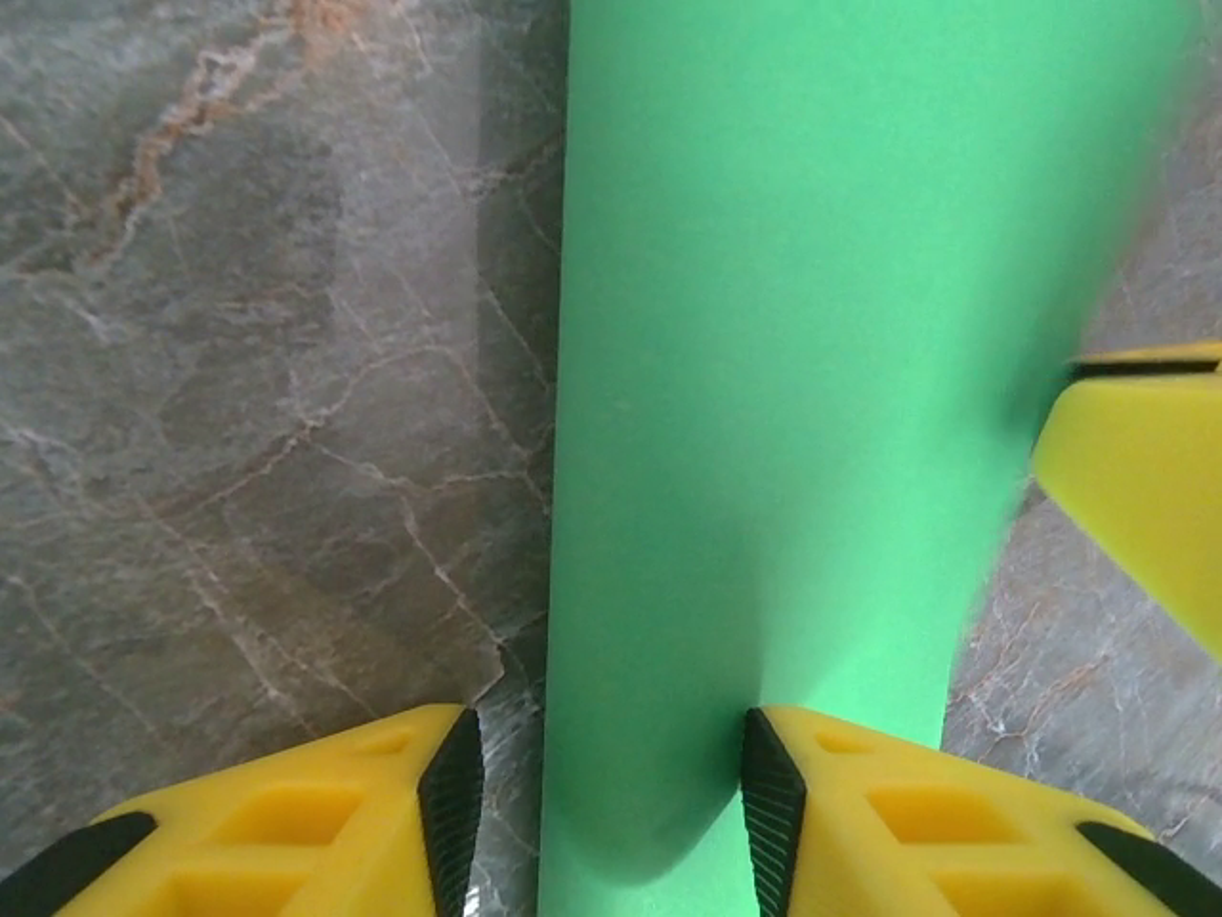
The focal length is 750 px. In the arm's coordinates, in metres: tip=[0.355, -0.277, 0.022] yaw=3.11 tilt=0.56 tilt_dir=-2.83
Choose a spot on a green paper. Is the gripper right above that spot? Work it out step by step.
Green paper: at (850, 211)
Where the gripper would land: (611, 738)
Gap right in the image ≈ 0.029 m
Gap up in the image ≈ 0.063 m
Image right, in the arm's axes = (cos(yaw), sin(yaw)) = (cos(3.11), sin(3.11)) = (-1.000, 0.032)
Image up, in the arm's axes = (-sin(yaw), cos(yaw)) = (-0.032, -1.000)
Move = gap right × image right + gap up × image up = 0.029 × (-1.000, 0.032) + 0.063 × (-0.032, -1.000) = (-0.031, -0.062) m
New position = tip + move = (0.355, -0.277) + (-0.031, -0.062) = (0.324, -0.339) m
Length of the move = √((-0.031)² + (-0.062)²) = 0.069 m
Lined up (within 0.02 m)? 0.069 ≥ 0.02, so no
